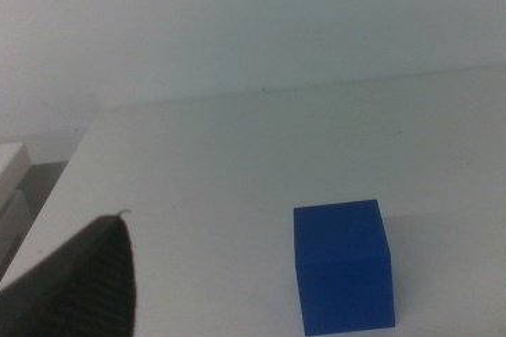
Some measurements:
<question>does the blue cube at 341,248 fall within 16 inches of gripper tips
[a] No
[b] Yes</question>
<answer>b</answer>
